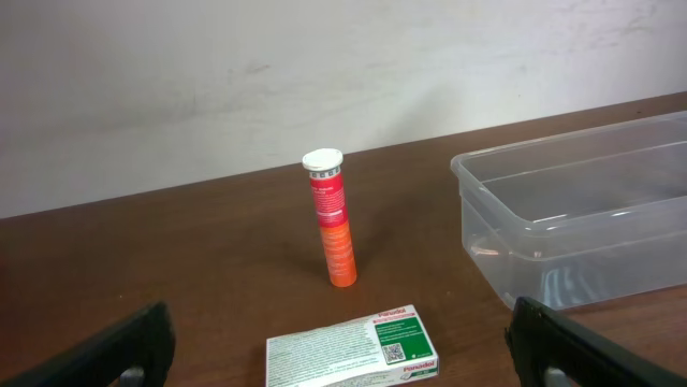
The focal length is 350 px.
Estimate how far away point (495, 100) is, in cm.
63.5
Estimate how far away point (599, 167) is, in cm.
36.8
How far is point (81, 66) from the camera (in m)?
0.524
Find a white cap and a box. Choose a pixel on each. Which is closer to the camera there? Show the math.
White cap: pixel (323, 159), depth ≈ 28.5 cm
Box: pixel (573, 197), depth ≈ 38.1 cm
Compare the depths: 28.5 < 38.1
Closer to the camera: white cap
